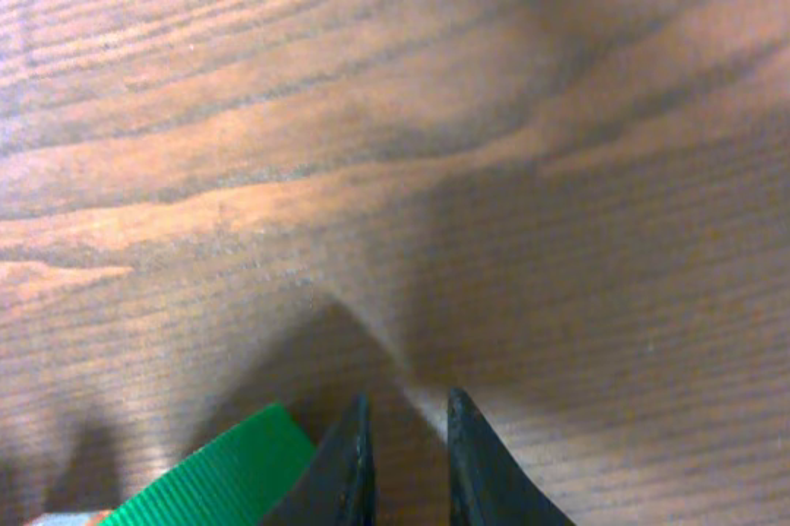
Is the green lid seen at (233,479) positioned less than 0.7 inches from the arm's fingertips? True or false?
false
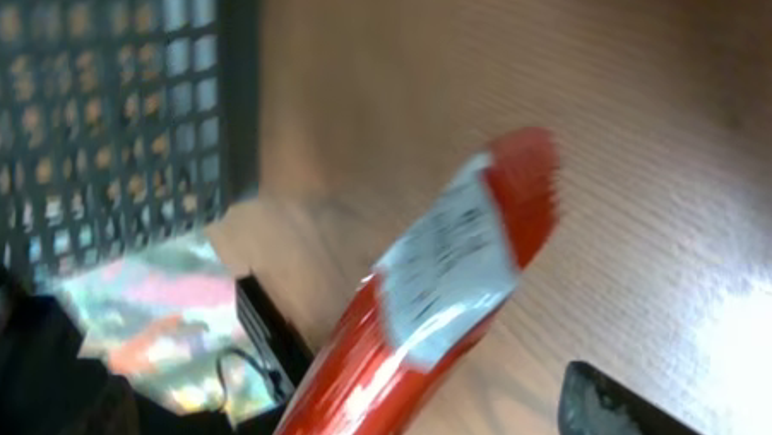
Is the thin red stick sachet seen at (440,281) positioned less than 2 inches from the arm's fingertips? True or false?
true
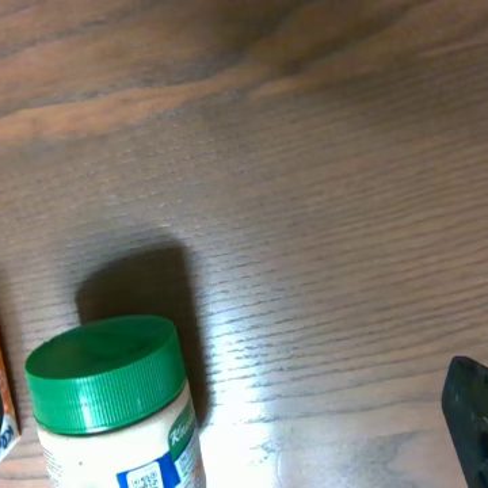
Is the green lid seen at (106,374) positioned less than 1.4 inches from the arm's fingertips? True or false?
false
